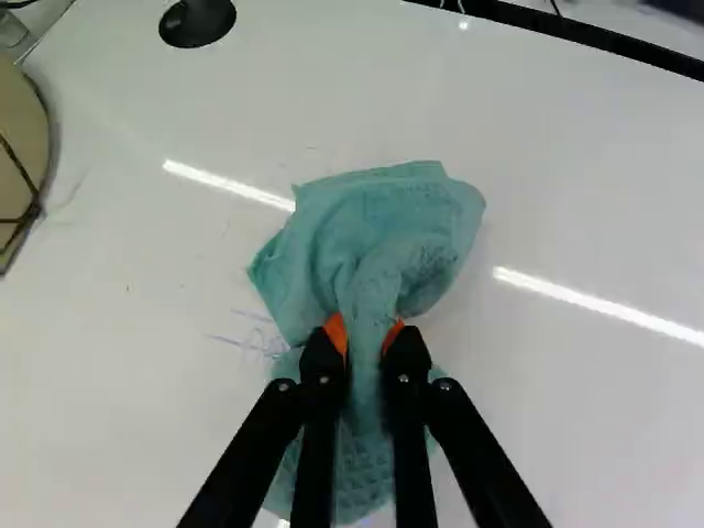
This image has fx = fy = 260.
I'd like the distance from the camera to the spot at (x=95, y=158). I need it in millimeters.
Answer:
248 millimeters
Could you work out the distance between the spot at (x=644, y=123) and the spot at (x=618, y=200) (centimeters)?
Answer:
10.2 centimeters
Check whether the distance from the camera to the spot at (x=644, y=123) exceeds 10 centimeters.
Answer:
yes
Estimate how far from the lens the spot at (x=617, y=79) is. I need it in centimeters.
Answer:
26.8 centimeters
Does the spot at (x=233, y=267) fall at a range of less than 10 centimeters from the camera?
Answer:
no
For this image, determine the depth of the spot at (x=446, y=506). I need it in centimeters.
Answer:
17.8 centimeters
